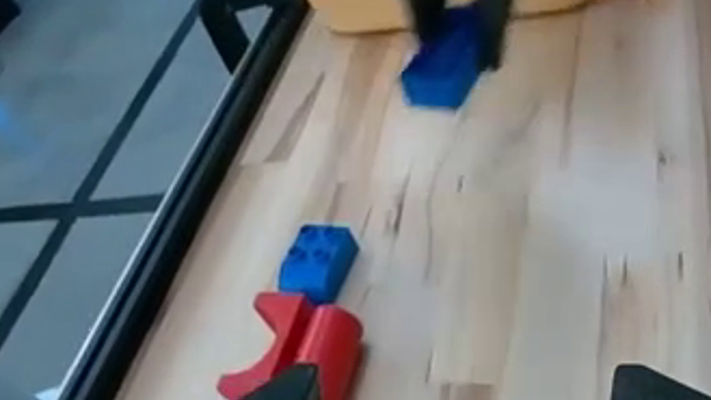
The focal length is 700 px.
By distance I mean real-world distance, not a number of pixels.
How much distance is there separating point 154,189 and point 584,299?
6.397 feet

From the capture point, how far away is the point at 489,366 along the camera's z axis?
0.336m

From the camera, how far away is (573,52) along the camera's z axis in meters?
0.484

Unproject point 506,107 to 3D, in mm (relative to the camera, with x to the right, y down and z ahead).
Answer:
(101, -61, 468)

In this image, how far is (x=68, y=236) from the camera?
214.4cm

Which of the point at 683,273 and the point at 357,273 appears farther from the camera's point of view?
the point at 357,273

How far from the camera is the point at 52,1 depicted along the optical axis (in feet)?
11.686

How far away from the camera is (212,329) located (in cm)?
42.1

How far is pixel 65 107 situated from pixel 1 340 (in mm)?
1105

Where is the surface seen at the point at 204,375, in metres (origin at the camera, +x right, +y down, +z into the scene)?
(-0.086, 0.100, 0.398)

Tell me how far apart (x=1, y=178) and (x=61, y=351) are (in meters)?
1.004

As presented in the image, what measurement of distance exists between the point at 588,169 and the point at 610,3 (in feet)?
0.556

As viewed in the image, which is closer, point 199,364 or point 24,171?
point 199,364

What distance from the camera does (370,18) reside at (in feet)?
1.883

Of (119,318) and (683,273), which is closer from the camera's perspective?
(683,273)

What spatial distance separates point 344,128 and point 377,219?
10.2 centimetres

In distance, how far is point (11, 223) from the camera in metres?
2.312

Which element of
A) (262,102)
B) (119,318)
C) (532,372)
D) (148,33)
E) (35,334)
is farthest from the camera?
(148,33)

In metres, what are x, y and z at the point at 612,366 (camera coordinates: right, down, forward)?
(0.120, 0.077, 0.312)

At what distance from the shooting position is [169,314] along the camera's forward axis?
44.4 cm

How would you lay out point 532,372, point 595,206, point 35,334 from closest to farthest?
point 532,372
point 595,206
point 35,334

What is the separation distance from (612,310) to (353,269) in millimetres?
152

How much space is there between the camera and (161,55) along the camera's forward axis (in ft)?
9.068
